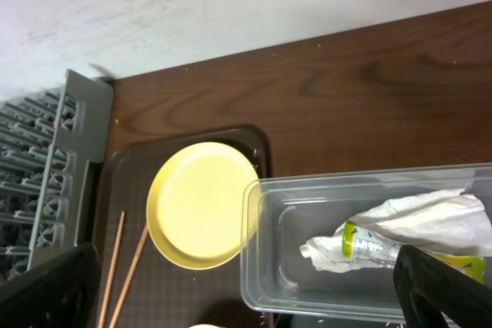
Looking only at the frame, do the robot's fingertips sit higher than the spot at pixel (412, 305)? yes
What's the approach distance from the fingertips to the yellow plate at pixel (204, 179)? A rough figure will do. ~34 centimeters
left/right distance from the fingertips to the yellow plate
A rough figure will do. 6 centimeters left
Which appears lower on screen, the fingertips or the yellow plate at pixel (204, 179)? the fingertips
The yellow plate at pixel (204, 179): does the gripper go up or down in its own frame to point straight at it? down
